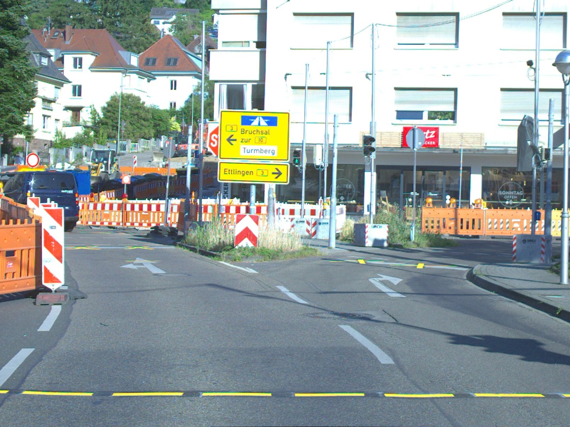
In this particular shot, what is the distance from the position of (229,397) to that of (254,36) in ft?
140

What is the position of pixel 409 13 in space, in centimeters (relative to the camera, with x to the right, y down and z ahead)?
(501, -801, 4906)

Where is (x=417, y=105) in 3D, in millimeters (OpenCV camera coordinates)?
(5311, -4307, 48975)

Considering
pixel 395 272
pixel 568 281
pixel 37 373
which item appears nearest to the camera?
pixel 37 373

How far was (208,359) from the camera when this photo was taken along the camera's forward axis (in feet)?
36.0

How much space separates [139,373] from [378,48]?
4002 cm

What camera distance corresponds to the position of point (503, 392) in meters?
9.30

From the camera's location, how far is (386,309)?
15972 mm

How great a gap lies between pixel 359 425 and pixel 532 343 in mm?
4964

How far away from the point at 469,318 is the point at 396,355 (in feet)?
12.5

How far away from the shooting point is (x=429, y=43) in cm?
4891

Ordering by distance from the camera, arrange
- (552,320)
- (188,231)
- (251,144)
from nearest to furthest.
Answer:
(552,320), (251,144), (188,231)

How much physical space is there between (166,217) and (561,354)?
34502 millimetres

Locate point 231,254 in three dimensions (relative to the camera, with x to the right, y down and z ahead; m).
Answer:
(-1.17, 0.89, 26.66)

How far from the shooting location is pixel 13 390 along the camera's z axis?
9.30m

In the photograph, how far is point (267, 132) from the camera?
95.8 feet

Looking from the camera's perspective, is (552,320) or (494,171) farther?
(494,171)

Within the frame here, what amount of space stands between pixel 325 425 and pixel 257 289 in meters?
10.9

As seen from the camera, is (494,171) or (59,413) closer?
(59,413)

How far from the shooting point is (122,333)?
13036 mm

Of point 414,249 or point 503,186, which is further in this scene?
point 503,186

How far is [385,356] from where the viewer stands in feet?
37.1

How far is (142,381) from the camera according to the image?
9649mm
